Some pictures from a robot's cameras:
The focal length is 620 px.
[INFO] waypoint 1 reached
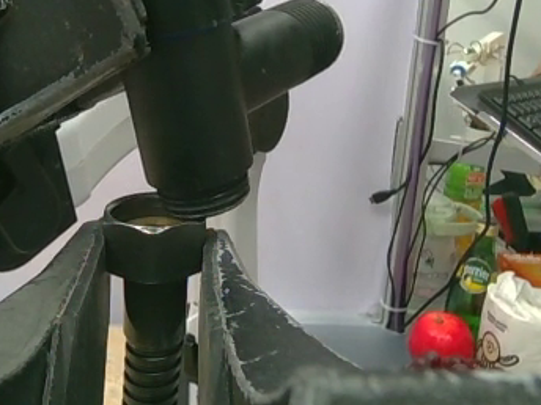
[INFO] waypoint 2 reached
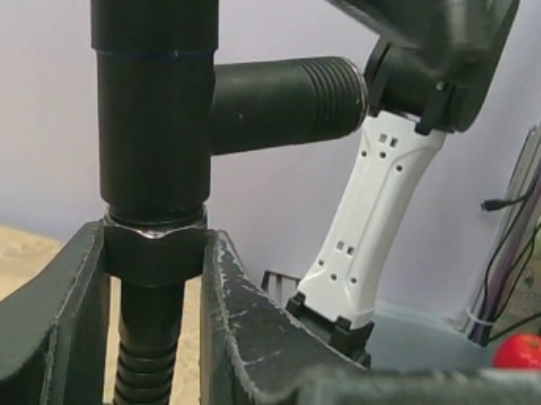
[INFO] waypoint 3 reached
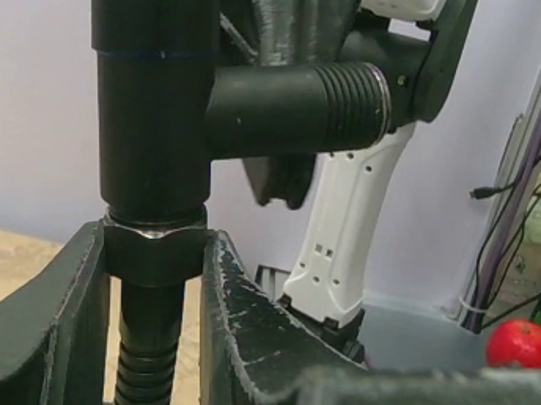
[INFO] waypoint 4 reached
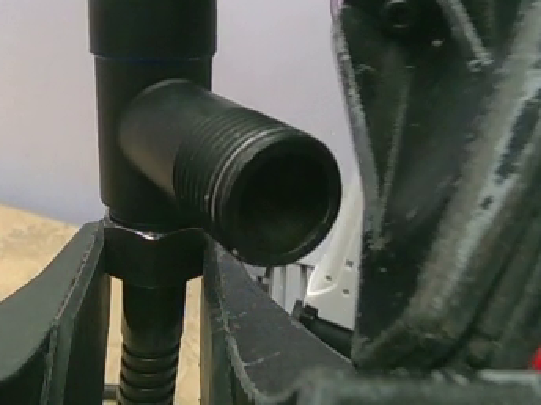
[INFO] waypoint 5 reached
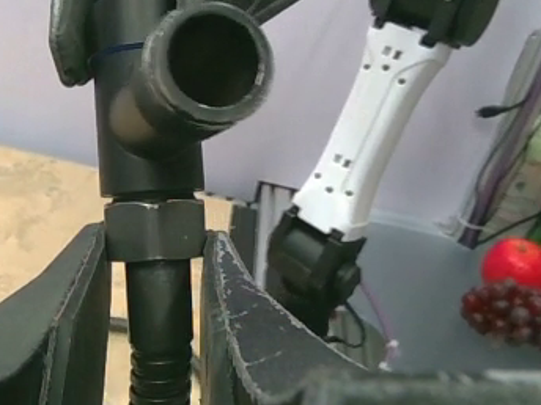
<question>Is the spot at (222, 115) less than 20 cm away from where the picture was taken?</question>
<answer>yes</answer>
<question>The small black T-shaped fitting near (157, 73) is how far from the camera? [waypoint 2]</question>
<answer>11.6 cm</answer>
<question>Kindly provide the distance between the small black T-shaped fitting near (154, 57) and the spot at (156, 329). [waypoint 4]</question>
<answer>6.1 cm</answer>
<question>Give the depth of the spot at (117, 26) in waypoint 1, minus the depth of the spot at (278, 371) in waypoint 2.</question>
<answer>2.9 cm</answer>
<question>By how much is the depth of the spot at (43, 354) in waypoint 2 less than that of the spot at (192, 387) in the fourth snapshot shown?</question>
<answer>58.3 cm</answer>
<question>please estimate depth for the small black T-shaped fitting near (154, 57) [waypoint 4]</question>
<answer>11.7 cm</answer>
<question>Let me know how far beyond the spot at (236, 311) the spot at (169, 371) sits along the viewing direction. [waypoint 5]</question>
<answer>4.1 cm</answer>
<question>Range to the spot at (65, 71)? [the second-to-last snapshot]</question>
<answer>83.9 cm</answer>
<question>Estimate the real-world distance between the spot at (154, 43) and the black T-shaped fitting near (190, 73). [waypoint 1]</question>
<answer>0.9 cm</answer>
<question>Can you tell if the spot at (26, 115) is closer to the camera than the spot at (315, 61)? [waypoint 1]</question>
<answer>yes</answer>
